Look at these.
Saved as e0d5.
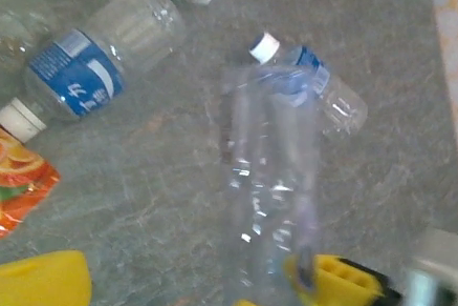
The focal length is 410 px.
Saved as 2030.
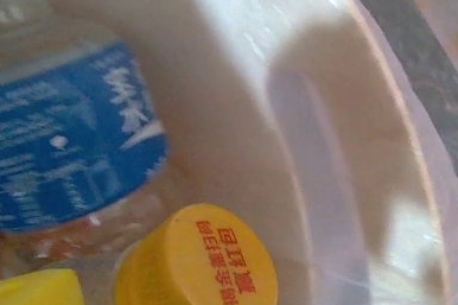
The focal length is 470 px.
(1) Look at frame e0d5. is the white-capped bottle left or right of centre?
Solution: right
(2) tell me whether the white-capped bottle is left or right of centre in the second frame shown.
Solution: left
